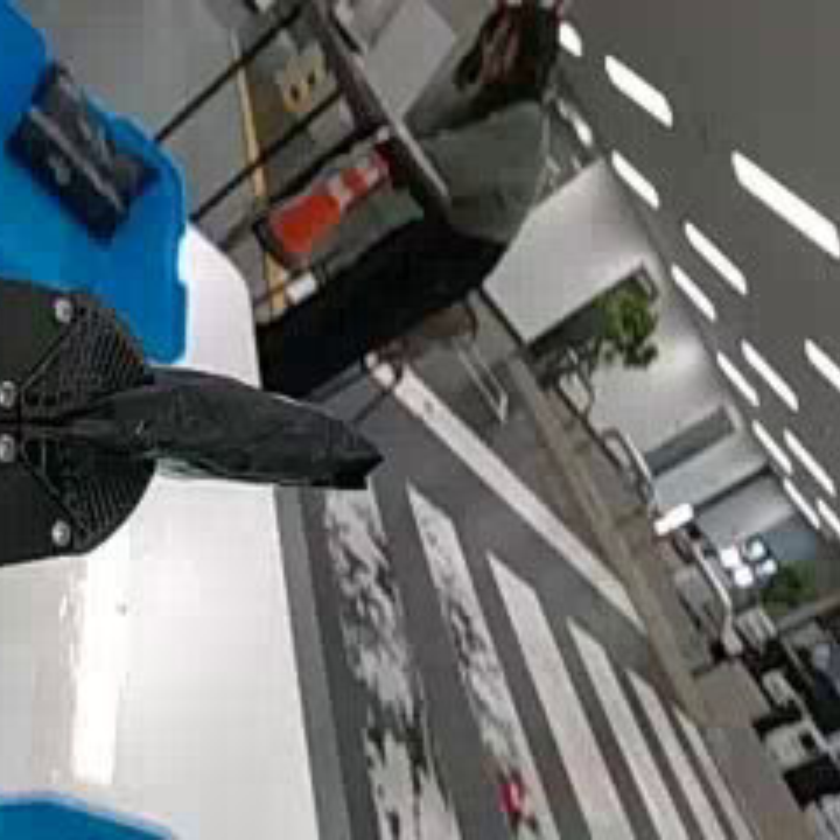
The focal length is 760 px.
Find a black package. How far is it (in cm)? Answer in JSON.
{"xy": [57, 145], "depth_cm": 62.1}
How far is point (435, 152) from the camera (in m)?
2.169
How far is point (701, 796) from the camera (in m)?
4.678
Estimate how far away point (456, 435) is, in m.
4.868
